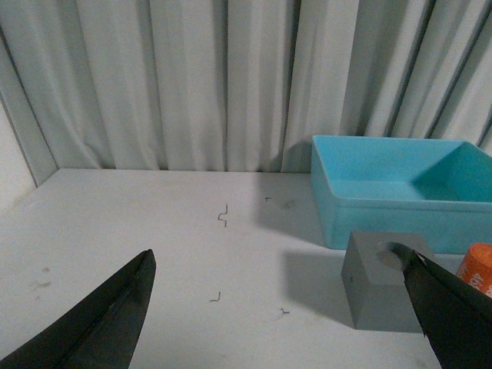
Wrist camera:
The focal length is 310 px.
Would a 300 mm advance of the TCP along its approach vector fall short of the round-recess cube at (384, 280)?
no
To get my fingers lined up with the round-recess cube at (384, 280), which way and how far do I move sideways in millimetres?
Maybe 138 mm to the right.
